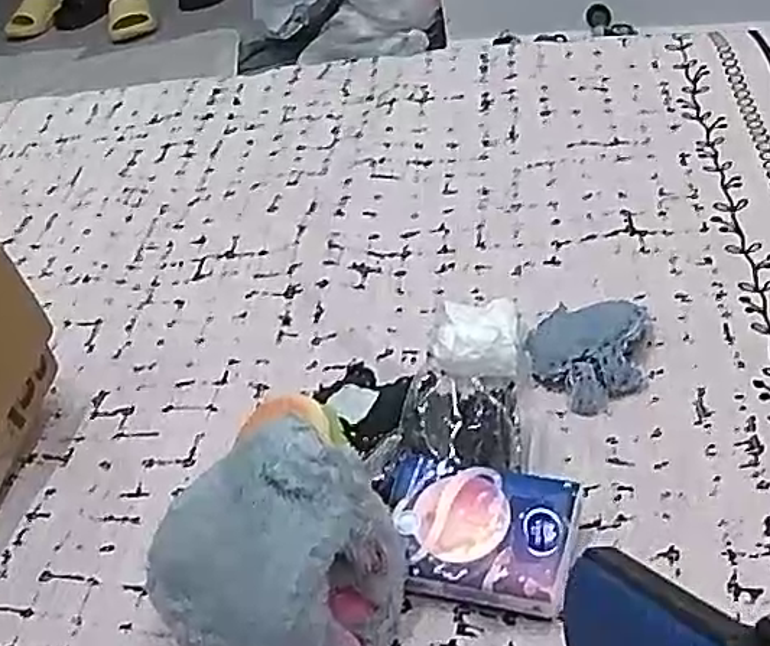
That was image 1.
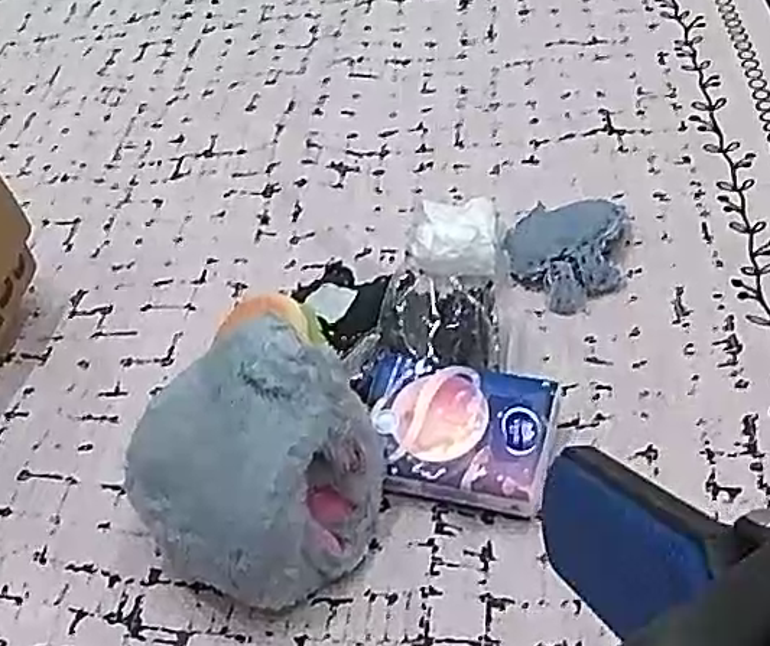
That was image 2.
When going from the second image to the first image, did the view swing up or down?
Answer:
up
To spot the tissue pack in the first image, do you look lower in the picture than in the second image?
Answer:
yes
